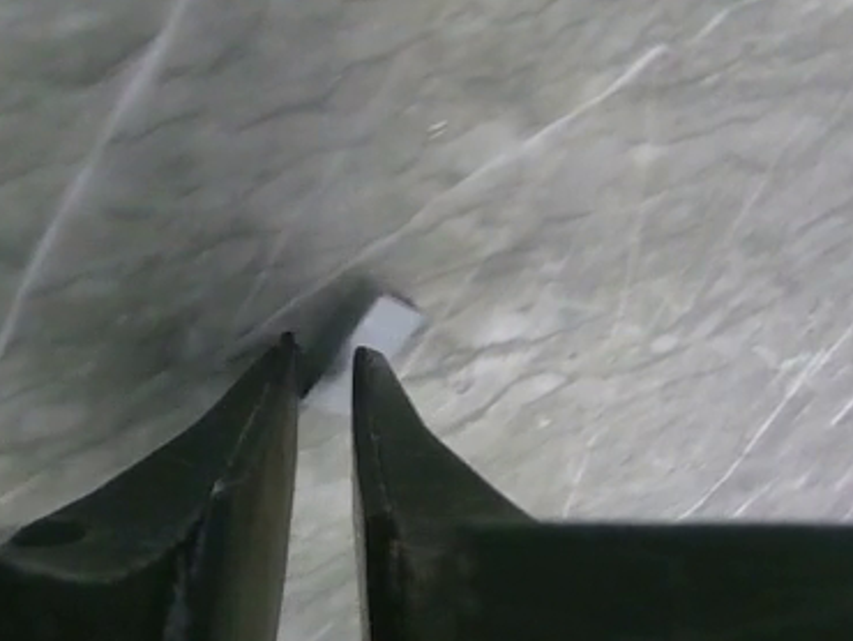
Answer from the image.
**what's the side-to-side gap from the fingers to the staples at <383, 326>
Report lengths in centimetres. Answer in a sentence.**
The lateral move that lines the hand up with the staples at <383, 326> is 1.0 cm to the right.

